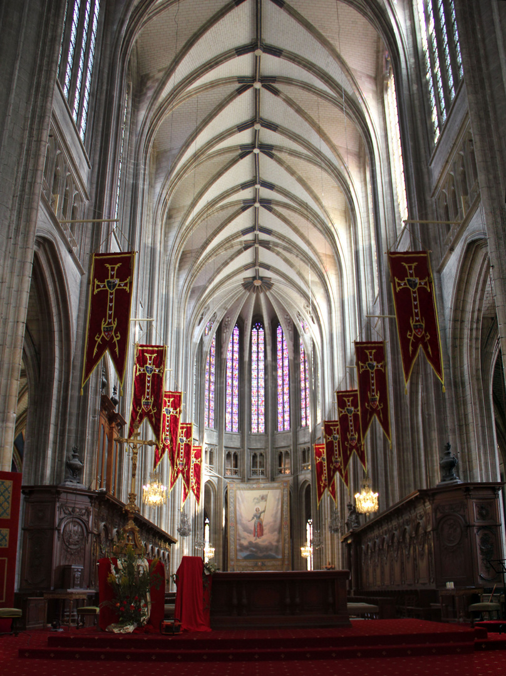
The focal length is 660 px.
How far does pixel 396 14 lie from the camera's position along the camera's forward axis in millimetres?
19750

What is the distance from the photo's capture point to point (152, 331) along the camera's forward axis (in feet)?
90.8

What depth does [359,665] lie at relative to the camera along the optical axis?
25.0 feet

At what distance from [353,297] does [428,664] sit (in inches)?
976

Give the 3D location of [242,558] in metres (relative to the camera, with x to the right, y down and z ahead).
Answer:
(-0.64, 13.61, 40.69)

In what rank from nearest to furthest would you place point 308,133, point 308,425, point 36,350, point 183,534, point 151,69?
point 36,350
point 151,69
point 308,133
point 183,534
point 308,425

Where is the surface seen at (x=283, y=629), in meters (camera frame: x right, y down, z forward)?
(0.51, 4.94, 11.12)

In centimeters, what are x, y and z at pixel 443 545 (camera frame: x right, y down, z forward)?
(410, 448, 1419)

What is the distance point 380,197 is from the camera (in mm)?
23703

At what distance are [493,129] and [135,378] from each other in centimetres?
1158

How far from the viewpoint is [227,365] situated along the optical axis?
46.6 meters

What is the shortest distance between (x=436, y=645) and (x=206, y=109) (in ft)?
81.2

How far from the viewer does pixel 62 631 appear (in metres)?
11.1

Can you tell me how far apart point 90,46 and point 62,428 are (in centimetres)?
1064

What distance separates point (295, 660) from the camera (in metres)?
8.23

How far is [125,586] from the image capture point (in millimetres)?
10180

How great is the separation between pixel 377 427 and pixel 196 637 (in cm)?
1604

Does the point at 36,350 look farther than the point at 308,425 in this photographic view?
No

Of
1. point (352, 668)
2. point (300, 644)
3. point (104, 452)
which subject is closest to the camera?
point (352, 668)

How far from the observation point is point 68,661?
795cm

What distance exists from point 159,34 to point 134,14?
12.8ft

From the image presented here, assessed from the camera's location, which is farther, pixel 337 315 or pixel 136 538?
pixel 337 315

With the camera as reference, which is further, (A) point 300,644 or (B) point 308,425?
(B) point 308,425
